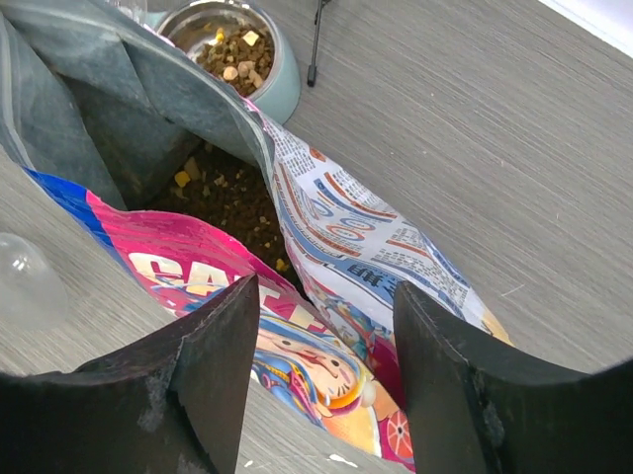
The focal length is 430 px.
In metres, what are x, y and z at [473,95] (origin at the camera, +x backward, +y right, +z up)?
(-0.480, 0.178, 0.161)

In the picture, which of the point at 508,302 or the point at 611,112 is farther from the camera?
the point at 611,112

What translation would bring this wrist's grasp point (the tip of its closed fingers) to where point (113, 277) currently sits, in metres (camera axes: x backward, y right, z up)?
(-0.294, -0.210, -0.025)

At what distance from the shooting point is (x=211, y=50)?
18.24 inches

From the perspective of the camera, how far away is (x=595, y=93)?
0.479 metres

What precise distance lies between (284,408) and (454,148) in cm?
32.6

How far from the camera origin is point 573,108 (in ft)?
1.561

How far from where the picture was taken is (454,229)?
44.9 centimetres

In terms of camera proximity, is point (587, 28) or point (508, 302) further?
point (587, 28)

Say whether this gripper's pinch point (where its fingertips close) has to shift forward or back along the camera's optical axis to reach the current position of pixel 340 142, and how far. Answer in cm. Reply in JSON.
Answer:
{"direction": "forward", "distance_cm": 32.1}

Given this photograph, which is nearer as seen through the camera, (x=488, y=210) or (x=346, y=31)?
(x=488, y=210)

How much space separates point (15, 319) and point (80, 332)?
0.223 feet

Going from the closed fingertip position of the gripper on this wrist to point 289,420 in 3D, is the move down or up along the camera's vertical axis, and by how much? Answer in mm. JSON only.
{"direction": "down", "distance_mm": 161}

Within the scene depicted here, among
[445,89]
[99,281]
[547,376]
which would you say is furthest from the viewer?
[445,89]

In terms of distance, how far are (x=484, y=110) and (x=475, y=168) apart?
0.234ft

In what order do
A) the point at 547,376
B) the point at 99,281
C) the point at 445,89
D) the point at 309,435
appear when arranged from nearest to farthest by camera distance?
1. the point at 547,376
2. the point at 309,435
3. the point at 99,281
4. the point at 445,89

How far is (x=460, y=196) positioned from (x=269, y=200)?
22.3cm

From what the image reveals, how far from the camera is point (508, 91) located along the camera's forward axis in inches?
18.92

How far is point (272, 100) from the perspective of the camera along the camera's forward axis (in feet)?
1.413

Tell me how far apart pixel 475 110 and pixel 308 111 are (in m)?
0.188

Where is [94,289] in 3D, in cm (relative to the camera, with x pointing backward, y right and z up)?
(-44.1, -22.7, -5.4)

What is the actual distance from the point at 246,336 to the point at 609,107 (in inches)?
20.56

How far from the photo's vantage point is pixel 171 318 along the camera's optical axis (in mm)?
435

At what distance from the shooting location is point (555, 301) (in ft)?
1.421

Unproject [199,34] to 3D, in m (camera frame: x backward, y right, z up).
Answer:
(-0.456, -0.124, 0.216)

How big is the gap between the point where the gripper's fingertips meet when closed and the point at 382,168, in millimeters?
335

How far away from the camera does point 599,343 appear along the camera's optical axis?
0.424 metres
